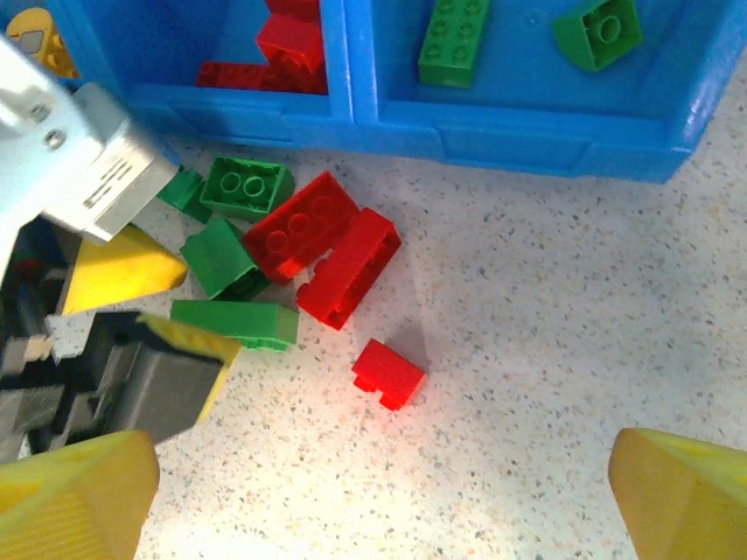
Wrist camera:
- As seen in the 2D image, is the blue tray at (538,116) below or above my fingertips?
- Above
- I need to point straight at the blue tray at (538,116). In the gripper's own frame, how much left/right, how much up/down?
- 7.3 cm right, 4.9 cm up
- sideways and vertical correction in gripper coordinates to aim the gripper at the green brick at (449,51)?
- 4.1 cm right, 7.7 cm up
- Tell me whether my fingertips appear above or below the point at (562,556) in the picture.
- Above
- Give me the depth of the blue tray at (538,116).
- About 20.9 cm
